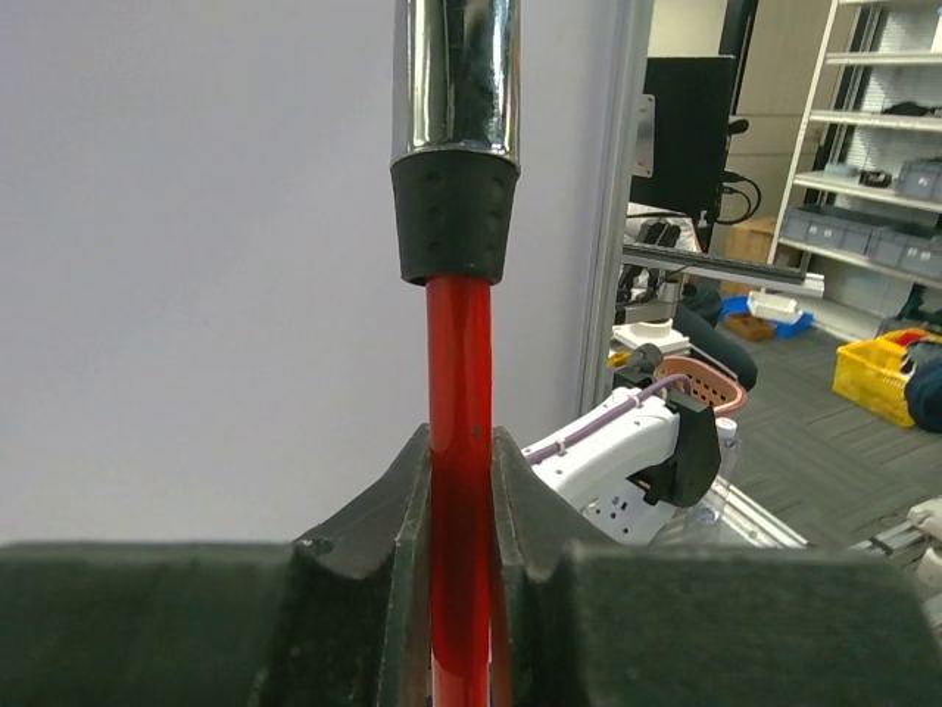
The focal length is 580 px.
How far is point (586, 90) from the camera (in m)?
0.674
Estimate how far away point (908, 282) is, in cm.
308.7
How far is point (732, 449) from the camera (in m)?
0.867
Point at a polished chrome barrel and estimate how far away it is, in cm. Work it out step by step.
Pixel: (457, 92)
Opposite edges: (395, 84), (518, 84)
Size in pixels = 518 - 395 = 123 px
Physical size ≈ 2.2 cm
Distance from the camera = focal length · physical size / size in pixels = 580 · 2.2 / 123 = 10.4 cm
